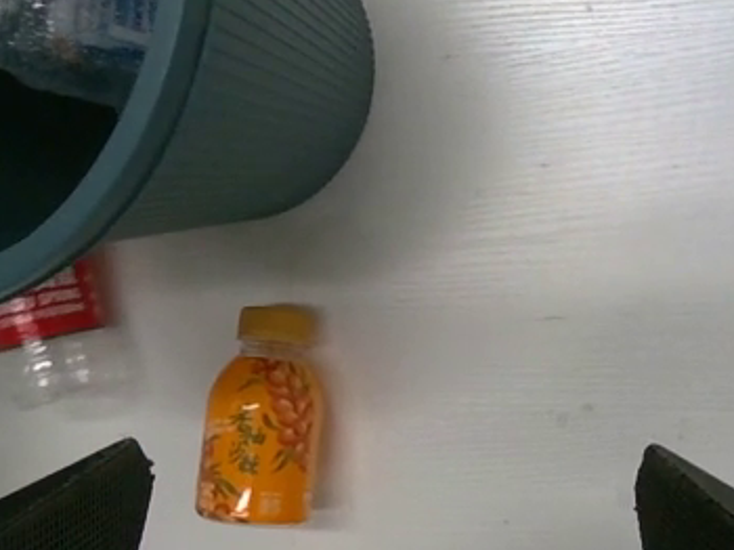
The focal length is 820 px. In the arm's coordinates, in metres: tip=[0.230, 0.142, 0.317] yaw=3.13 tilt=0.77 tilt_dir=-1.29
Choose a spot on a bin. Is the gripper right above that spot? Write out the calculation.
Bin: pixel (258, 85)
Where the gripper would land: (568, 315)
Error right in the image ≈ -0.092 m
Error up in the image ≈ 0.093 m
Image right, in the arm's axes = (cos(yaw), sin(yaw)) = (cos(3.13), sin(3.13)) = (-1.000, 0.012)
Image up, in the arm's axes = (-sin(yaw), cos(yaw)) = (-0.012, -1.000)
Move = error right * image right + error up * image up = -0.092 * (-1.000, 0.012) + 0.093 * (-0.012, -1.000) = (0.091, -0.094) m
Goal = tip + move = (0.230, 0.142) + (0.091, -0.094) = (0.321, 0.048) m
Distance to move = sqrt(0.091^2 + (-0.094)^2) = 0.131 m
Lined up (within 0.02 m)? 0.131 >= 0.02, so no
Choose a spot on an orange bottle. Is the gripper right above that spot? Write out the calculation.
Orange bottle: pixel (258, 443)
Where the gripper would land: (568, 315)
Error right in the image ≈ -0.153 m
Error up in the image ≈ -0.067 m
Image right, in the arm's axes = (cos(yaw), sin(yaw)) = (cos(3.13), sin(3.13)) = (-1.000, 0.012)
Image up, in the arm's axes = (-sin(yaw), cos(yaw)) = (-0.012, -1.000)
Move = error right * image right + error up * image up = -0.153 * (-1.000, 0.012) + (-0.067) * (-0.012, -1.000) = (0.154, 0.065) m
Goal = tip + move = (0.230, 0.142) + (0.154, 0.065) = (0.384, 0.207) m
Distance to move = sqrt(0.154^2 + 0.065^2) = 0.167 m
Lined up (within 0.02 m)? 0.167 >= 0.02, so no
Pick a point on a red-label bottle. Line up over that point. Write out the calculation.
Red-label bottle: pixel (61, 334)
Where the gripper would land: (568, 315)
Error right in the image ≈ -0.290 m
Error up in the image ≈ -0.016 m
Image right, in the arm's axes = (cos(yaw), sin(yaw)) = (cos(3.13), sin(3.13)) = (-1.000, 0.012)
Image up, in the arm's axes = (-sin(yaw), cos(yaw)) = (-0.012, -1.000)
Move = error right * image right + error up * image up = -0.290 * (-1.000, 0.012) + (-0.016) * (-0.012, -1.000) = (0.290, 0.013) m
Goal = tip + move = (0.230, 0.142) + (0.290, 0.013) = (0.520, 0.155) m
Distance to move = sqrt(0.290^2 + 0.013^2) = 0.290 m
Lined up before the move (within 0.02 m)? 0.290 >= 0.02, so no
